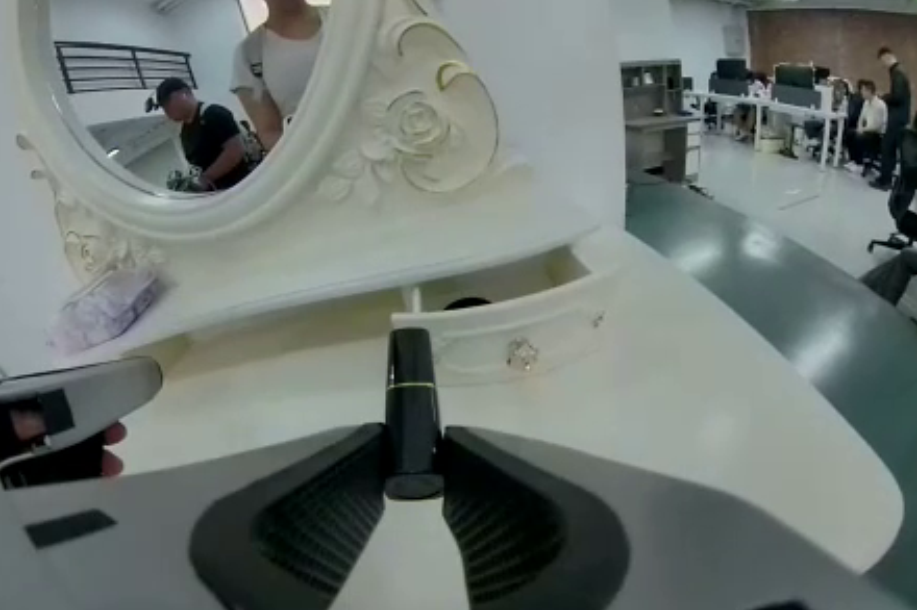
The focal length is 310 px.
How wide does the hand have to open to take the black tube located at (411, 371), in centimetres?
about 1.9 centimetres
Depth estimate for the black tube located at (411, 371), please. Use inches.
about 4.8 inches
